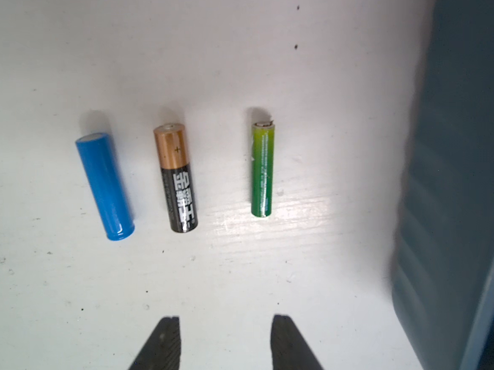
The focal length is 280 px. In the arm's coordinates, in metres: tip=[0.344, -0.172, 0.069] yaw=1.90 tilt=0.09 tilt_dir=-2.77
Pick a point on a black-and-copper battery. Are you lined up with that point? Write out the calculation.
Black-and-copper battery: at (176, 178)
Going straight down, the gripper lands at: (230, 227)
Error right in the image ≈ -0.023 m
Error up in the image ≈ 0.033 m
Image right, in the arm's axes = (cos(yaw), sin(yaw)) = (cos(1.90), sin(1.90)) = (-0.323, 0.946)
Image up, in the arm's axes = (-sin(yaw), cos(yaw)) = (-0.946, -0.323)
Move = error right * image right + error up * image up = -0.023 * (-0.323, 0.946) + 0.033 * (-0.946, -0.323) = (-0.024, -0.032) m
Goal = tip + move = (0.344, -0.172) + (-0.024, -0.032) = (0.320, -0.204) m
Distance to move = sqrt((-0.024)^2 + (-0.032)^2) = 0.040 m
Lined up (within 0.02 m)? 0.040 >= 0.02, so no
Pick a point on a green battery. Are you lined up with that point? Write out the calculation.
Green battery: at (262, 169)
Going straight down, the gripper lands at: (230, 227)
Error right in the image ≈ 0.014 m
Error up in the image ≈ 0.035 m
Image right, in the arm's axes = (cos(yaw), sin(yaw)) = (cos(1.90), sin(1.90)) = (-0.323, 0.946)
Image up, in the arm's axes = (-sin(yaw), cos(yaw)) = (-0.946, -0.323)
Move = error right * image right + error up * image up = 0.014 * (-0.323, 0.946) + 0.035 * (-0.946, -0.323) = (-0.038, 0.002) m
Goal = tip + move = (0.344, -0.172) + (-0.038, 0.002) = (0.306, -0.170) m
Distance to move = sqrt((-0.038)^2 + 0.002^2) = 0.038 m
Lined up (within 0.02 m)? 0.038 >= 0.02, so no
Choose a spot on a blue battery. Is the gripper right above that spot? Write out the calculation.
Blue battery: at (104, 187)
Going straight down, the gripper lands at: (230, 227)
Error right in the image ≈ -0.057 m
Error up in the image ≈ 0.029 m
Image right, in the arm's axes = (cos(yaw), sin(yaw)) = (cos(1.90), sin(1.90)) = (-0.323, 0.946)
Image up, in the arm's axes = (-sin(yaw), cos(yaw)) = (-0.946, -0.323)
Move = error right * image right + error up * image up = -0.057 * (-0.323, 0.946) + 0.029 * (-0.946, -0.323) = (-0.009, -0.063) m
Goal = tip + move = (0.344, -0.172) + (-0.009, -0.063) = (0.335, -0.235) m
Distance to move = sqrt((-0.009)^2 + (-0.063)^2) = 0.064 m
Lined up (within 0.02 m)? 0.064 >= 0.02, so no
